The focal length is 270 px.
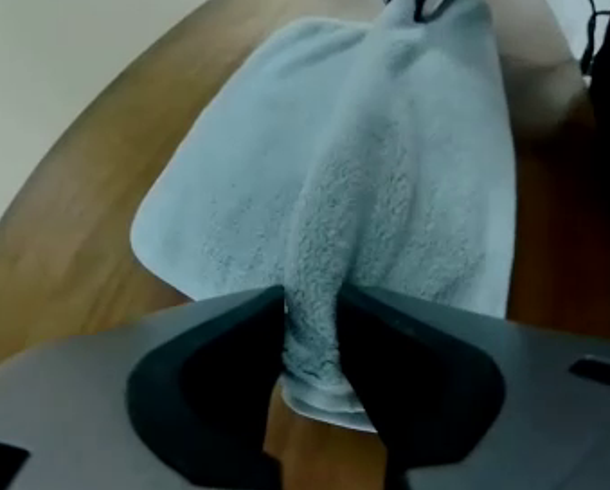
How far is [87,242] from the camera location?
0.21 meters

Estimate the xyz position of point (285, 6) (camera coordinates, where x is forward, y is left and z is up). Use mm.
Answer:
(291, 30, 342)

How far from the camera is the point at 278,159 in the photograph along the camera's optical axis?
161 mm

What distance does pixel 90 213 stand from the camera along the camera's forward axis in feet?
0.72

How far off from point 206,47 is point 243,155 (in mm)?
251

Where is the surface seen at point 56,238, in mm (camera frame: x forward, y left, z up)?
(220, 245, -11)

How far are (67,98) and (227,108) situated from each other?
30.3cm

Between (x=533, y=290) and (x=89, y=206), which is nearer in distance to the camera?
(x=533, y=290)

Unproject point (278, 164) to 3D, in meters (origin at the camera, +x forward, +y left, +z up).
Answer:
(0.160, 0.017, 0.048)

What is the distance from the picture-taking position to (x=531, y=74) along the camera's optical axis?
169 mm

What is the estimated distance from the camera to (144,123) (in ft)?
0.82

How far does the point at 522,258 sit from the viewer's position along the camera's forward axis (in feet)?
0.44

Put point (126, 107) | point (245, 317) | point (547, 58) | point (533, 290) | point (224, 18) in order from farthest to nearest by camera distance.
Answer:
1. point (224, 18)
2. point (126, 107)
3. point (547, 58)
4. point (533, 290)
5. point (245, 317)

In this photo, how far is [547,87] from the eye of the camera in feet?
0.53

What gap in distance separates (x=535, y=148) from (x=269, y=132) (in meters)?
0.19

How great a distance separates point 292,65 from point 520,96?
19.9cm

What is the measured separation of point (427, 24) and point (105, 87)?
0.45m

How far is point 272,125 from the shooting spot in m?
0.17

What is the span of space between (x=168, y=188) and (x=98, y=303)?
0.11m

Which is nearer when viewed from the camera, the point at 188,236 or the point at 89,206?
the point at 188,236

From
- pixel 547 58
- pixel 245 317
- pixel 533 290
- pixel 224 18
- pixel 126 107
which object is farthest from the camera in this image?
pixel 224 18

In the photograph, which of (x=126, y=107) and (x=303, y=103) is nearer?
(x=303, y=103)

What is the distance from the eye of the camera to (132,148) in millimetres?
240
